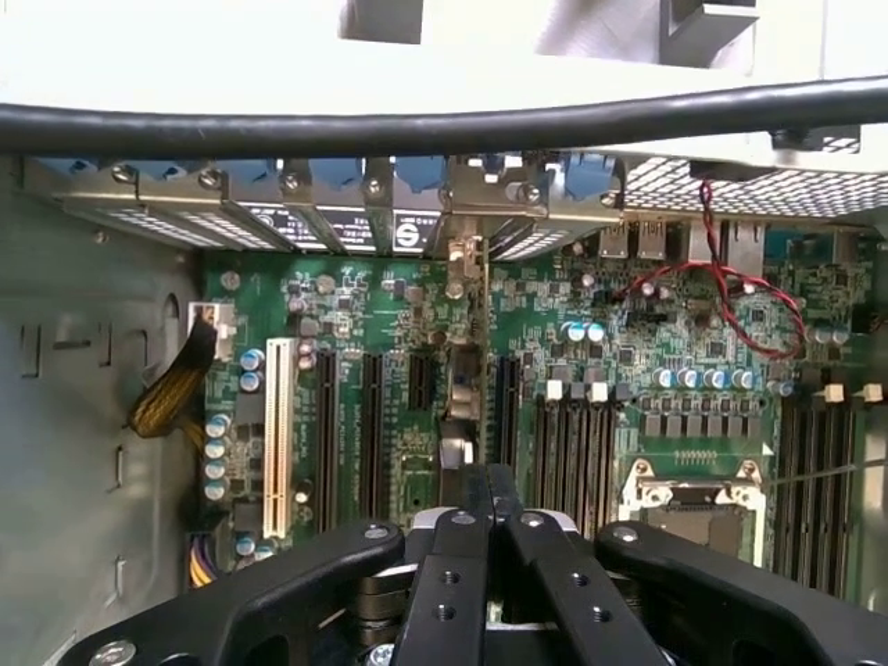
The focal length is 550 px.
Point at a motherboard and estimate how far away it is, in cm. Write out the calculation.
Location: (371, 375)
Endpoints: (205, 390), (854, 414)
Size in pixels = sqrt((854 - 205)^2 + (414 - 390)^2) = 649 px
Physical size: about 30.8 cm
Depth = focal length * physical size / size in pixels = 550 * 30.8 / 649 = 26.1 cm
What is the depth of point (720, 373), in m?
0.255
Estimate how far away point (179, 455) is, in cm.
23.6
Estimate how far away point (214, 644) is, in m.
0.072
